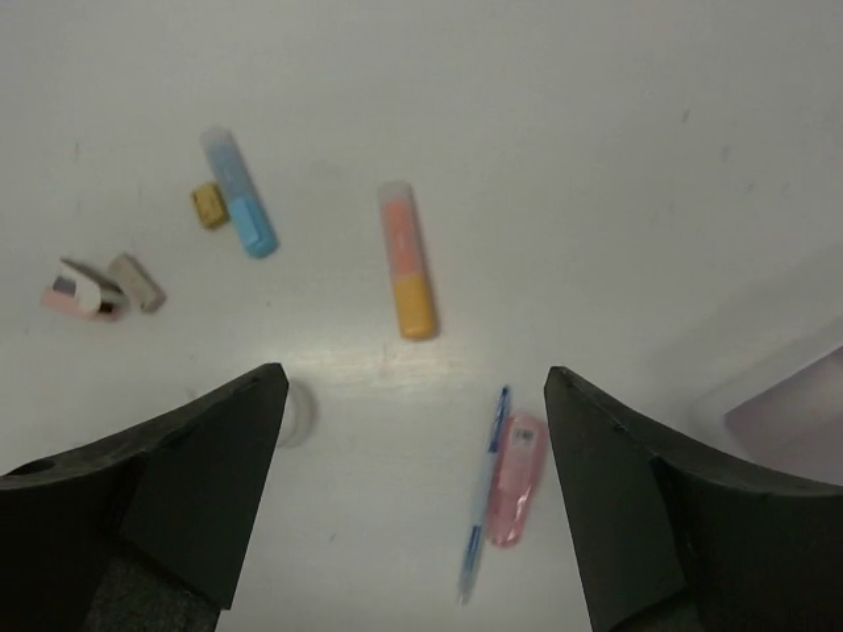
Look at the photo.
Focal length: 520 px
Question: Would you say the thin blue pen @ (481,494) is left or right of the gripper?
(A) right
(B) left
Answer: (A) right

Question: Hey, is the pink marker @ (514,481) within 90 mm of your fingertips right now?
(A) No
(B) Yes
Answer: (A) No

Question: The thin blue pen @ (481,494): how far in front of the fingers, along the direction the hand points?
(A) 49 mm
(B) 12 mm
(C) 6 mm
(D) 24 mm
Answer: (A) 49 mm

